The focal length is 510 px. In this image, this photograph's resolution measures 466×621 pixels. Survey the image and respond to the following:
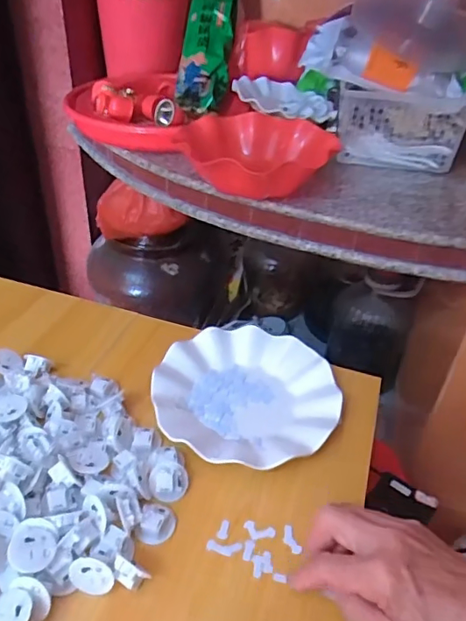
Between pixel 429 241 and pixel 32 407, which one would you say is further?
pixel 429 241

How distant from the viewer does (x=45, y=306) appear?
64.1 centimetres

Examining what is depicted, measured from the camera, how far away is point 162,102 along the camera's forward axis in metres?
0.85

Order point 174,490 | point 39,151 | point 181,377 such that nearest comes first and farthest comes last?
point 174,490
point 181,377
point 39,151

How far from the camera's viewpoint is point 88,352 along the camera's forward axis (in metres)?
0.58

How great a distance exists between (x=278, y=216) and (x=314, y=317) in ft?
2.22

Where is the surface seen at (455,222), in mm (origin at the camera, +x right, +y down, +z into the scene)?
(288, -114, 682)

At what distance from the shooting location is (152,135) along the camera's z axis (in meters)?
0.81

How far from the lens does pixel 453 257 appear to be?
671 millimetres

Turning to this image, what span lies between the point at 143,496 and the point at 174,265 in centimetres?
72.6

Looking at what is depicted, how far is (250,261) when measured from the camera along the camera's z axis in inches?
51.35

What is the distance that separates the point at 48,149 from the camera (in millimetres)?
1159

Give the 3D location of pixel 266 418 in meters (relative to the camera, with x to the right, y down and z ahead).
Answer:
(0.032, 0.106, 0.508)

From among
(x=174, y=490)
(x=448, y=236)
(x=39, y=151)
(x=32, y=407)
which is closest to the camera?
(x=174, y=490)

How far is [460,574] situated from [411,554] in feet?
0.10

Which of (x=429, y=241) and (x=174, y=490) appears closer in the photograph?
(x=174, y=490)

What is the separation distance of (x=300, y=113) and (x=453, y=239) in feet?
1.18

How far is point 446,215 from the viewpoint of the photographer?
69.8cm

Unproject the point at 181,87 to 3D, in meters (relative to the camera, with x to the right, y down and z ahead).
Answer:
(-0.093, -0.399, 0.911)

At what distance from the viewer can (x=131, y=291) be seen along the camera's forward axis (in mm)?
1096

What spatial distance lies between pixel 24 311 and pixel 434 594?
525mm

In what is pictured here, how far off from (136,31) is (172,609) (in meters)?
1.06

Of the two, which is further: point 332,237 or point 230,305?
point 230,305
